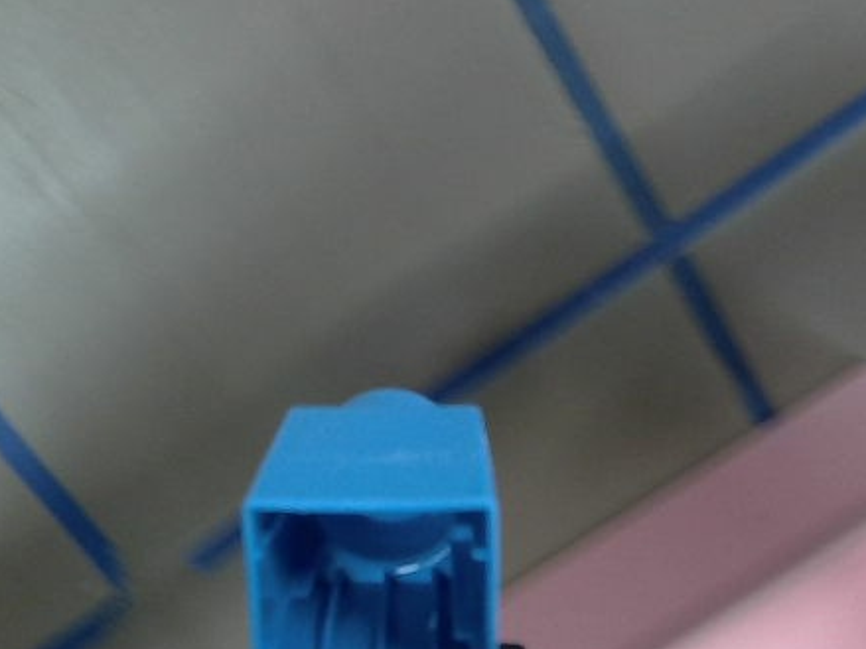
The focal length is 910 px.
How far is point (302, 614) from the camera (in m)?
0.149
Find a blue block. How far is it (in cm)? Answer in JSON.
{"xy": [371, 502], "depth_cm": 13.2}
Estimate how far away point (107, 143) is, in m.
0.313
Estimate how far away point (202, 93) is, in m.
0.314
